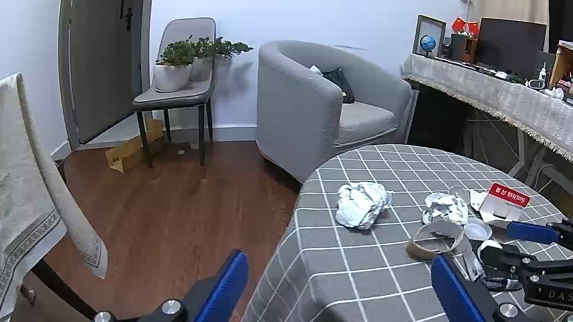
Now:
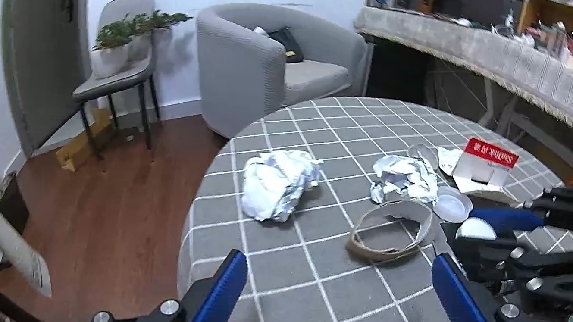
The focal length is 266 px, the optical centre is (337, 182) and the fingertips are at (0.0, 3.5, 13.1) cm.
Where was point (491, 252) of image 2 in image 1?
[508, 259]
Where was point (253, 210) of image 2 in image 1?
[345, 220]
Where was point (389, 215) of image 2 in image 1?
[434, 232]
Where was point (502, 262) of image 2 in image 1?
[514, 267]
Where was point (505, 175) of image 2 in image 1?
[519, 213]
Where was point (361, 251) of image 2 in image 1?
[419, 251]
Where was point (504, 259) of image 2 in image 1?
[516, 264]
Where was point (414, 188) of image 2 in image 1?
[452, 214]
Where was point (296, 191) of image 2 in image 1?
[377, 209]
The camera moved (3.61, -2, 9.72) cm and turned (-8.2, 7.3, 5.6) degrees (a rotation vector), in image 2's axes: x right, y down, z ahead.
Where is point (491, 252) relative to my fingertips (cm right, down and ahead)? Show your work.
Same point in image 1: (508, 259)
Lens distortion: significant, but it mostly cancels in the depth
With the camera's turn undone = (508, 259) rotated by (8.2, -7.3, -5.6) degrees = (464, 202)
Shift in y = 202 - 252 = -50 px
Pixels from centre = 202 - 182 = 20 px
Depth = (focal length * move down - pixels from centre * move ahead) / shift = (266 * (-2) - 20 * 9.72) / (-50) = (-532 - 194.4) / (-50) = -726.4 / (-50) = 14.5 cm
Right of the camera ≈ 9.9 cm
Down from the camera ≈ 4.5 cm
From the fingertips = (right, down, depth) - fingertips = (9.9, 4.5, 14.5) - (0.0, 3.5, 13.1) = (9.9, 1.0, 1.4) cm
If I closed now, would that point be between the fingertips? no
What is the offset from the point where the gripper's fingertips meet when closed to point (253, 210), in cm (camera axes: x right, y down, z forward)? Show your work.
Same point in image 1: (345, 220)
Lens distortion: small
With the camera's turn undone = (345, 220) rotated by (8.2, -7.3, -5.6) degrees = (313, 182)
Shift in x = 313 - 253 = 60 px
Pixels from centre = 313 - 337 = -24 px
Depth = (focal length * move right - pixels from centre * move ahead) / shift = (266 * 3.61 - (-24) * 9.72) / 60 = (960.26 - (-233.28)) / 60 = 1193.54 / 60 = 19.9 cm
Right of the camera ≈ -6.5 cm
Down from the camera ≈ 2.2 cm
From the fingertips = (right, down, depth) - fingertips = (-6.5, 2.2, 19.9) - (0.0, 3.5, 13.1) = (-6.5, -1.3, 6.8) cm
If I closed now, would that point be between the fingertips? no
